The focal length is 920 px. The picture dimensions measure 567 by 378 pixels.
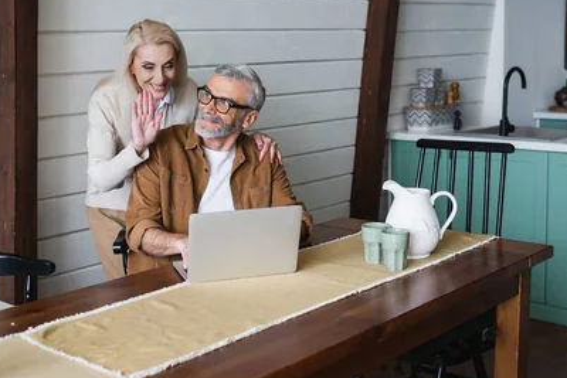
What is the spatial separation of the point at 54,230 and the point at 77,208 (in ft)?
0.39

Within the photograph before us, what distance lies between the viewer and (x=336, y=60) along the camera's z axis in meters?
4.45

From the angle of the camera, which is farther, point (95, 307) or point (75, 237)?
point (75, 237)

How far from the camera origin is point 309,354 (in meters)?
1.93

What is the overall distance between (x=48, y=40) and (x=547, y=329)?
2.82 metres

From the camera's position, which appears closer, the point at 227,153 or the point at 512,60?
the point at 227,153

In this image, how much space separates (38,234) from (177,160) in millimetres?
700

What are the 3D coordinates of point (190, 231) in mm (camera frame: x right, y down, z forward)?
(-231, 106, 2297)

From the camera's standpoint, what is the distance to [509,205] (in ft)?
15.5

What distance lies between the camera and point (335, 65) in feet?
14.6

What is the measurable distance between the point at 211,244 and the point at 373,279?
0.47 meters

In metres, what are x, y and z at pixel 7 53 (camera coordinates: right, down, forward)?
(-0.88, -0.43, 2.93)

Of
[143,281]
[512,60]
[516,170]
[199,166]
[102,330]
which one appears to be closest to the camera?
[102,330]

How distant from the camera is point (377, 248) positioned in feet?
8.73

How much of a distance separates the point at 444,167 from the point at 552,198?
0.57 m

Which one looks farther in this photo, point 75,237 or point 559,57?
point 559,57

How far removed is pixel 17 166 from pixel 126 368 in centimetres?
140

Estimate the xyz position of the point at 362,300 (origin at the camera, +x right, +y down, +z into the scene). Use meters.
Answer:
(0.20, 0.28, 2.32)

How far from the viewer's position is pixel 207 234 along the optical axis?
2.32 m

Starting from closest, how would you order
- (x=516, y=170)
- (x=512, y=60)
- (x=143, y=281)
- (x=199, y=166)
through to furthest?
(x=143, y=281) < (x=199, y=166) < (x=516, y=170) < (x=512, y=60)

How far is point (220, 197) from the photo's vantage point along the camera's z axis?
9.71 ft

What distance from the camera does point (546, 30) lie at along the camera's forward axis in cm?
609

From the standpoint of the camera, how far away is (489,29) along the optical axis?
5535 millimetres
